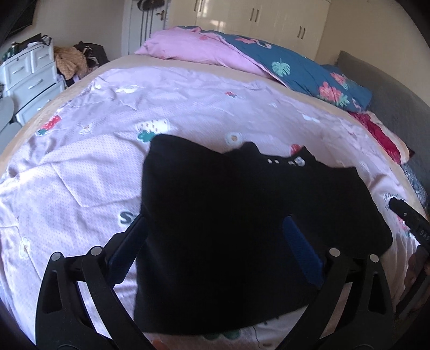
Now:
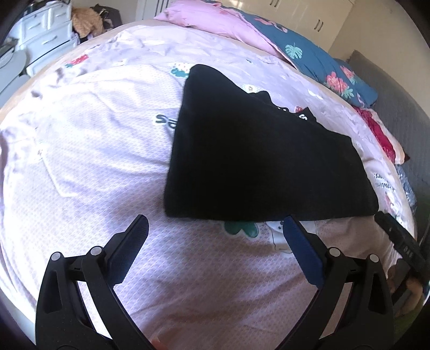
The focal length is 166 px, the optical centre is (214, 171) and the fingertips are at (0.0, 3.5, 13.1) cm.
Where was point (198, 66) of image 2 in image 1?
[159, 137]
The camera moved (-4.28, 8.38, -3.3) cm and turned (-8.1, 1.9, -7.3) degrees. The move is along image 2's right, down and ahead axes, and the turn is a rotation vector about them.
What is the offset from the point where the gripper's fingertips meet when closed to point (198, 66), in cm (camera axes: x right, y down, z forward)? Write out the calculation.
Match in image 1: (159, 137)
Lens distortion: significant, but it mostly cancels in the depth
Corrected for the turn = (159, 137) rotated by (8.1, -1.9, 7.3) degrees = (157, 104)
Disparity in x = 157 - 198 = -41 px
Pixels from centre = 157 - 214 = -57 px
Depth = (focal length × move right - pixels from centre × move ahead) / disparity = (166 × (-4.28) - (-57) × (-3.3)) / (-41) = (-710.48 - 188.1) / (-41) = -898.58 / (-41) = 21.9 cm
Right of the camera ≈ -2.5 cm
Down from the camera ≈ -16.3 cm
Offset = (right, down, depth) - fingertips = (-2.5, -16.3, 21.9) - (0.0, 3.5, 13.1) = (-2.5, -19.8, 8.8) cm
Would the fingertips close on that exact spot? no
